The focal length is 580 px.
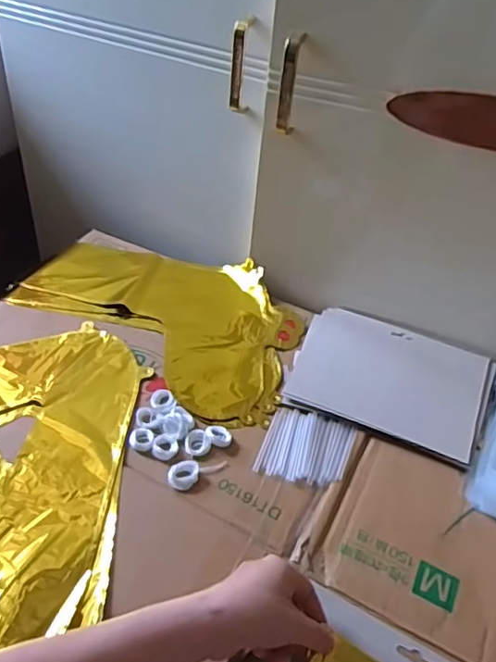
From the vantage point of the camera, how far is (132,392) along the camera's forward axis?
0.65m

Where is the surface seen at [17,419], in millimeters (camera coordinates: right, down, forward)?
(-253, 97, 610)

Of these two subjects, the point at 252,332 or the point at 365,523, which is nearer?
the point at 365,523

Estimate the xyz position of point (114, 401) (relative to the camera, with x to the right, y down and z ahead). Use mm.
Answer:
(-152, 78, 641)

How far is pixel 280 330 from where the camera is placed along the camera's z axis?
753 millimetres

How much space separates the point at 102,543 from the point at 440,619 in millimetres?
294

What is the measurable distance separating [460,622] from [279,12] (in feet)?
1.95

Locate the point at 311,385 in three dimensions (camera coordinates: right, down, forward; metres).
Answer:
(0.068, 0.062, 0.683)

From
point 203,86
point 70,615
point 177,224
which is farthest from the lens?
point 177,224

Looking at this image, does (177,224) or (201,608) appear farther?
(177,224)

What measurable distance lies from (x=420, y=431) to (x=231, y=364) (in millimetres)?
217

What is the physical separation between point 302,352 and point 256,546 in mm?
261

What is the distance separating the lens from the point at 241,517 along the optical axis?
560mm

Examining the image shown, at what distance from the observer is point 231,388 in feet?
2.21

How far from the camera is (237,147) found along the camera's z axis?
1.05 metres

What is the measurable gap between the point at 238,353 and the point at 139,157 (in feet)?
1.74

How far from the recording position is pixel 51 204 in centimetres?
106.7

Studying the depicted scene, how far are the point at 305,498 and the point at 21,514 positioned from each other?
27.3 cm

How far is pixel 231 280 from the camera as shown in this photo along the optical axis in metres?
0.80

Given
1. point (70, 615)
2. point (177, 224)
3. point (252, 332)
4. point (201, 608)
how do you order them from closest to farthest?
point (201, 608) → point (70, 615) → point (252, 332) → point (177, 224)

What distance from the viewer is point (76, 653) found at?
1.172ft

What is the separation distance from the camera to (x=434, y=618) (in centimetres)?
51.8

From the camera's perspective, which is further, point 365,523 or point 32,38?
point 32,38
